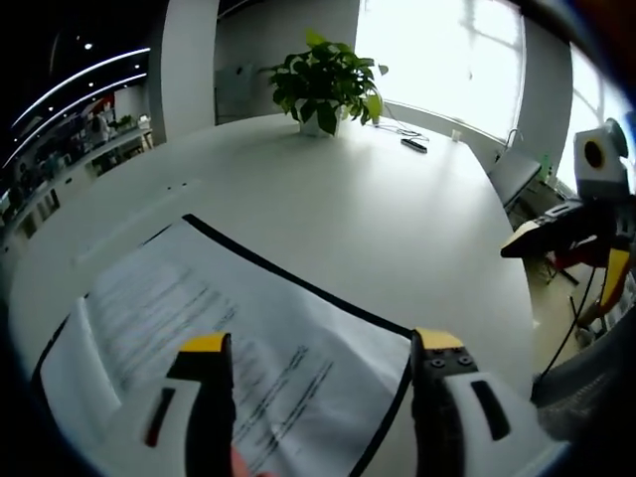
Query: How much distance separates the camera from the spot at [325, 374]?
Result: 0.11 metres from the camera.
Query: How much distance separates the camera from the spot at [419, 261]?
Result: 0.22 metres from the camera.
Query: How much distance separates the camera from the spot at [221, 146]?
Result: 0.52 metres from the camera.
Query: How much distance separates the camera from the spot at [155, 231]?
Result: 0.23 metres from the camera.
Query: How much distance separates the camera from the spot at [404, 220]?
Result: 0.28 metres from the camera.
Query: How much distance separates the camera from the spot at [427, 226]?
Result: 0.27 metres from the camera.
